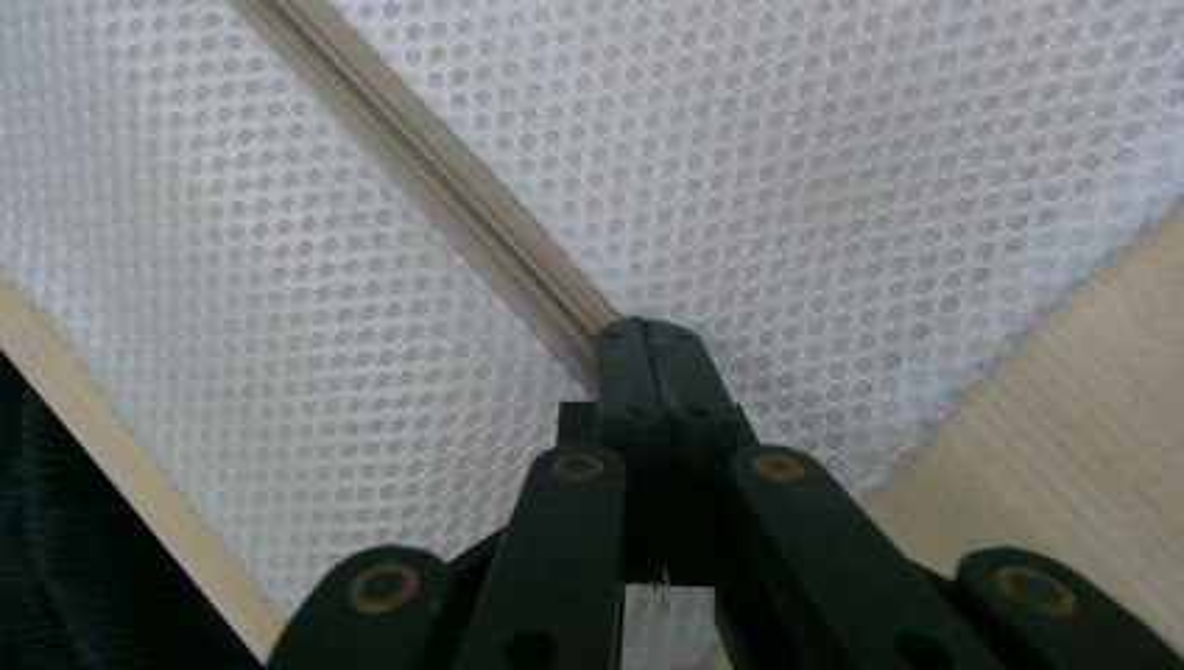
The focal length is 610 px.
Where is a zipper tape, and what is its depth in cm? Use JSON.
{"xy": [462, 180], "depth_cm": 9.9}
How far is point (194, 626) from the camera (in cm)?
14.5
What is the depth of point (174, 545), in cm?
12.8
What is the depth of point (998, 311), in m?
0.103
